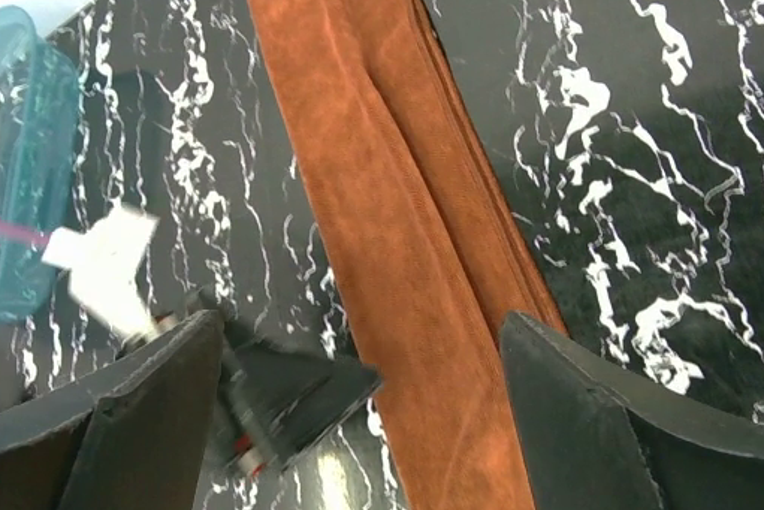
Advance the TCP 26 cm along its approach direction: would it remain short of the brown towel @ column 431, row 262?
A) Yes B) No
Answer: B
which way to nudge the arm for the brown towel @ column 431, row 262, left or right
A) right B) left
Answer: A
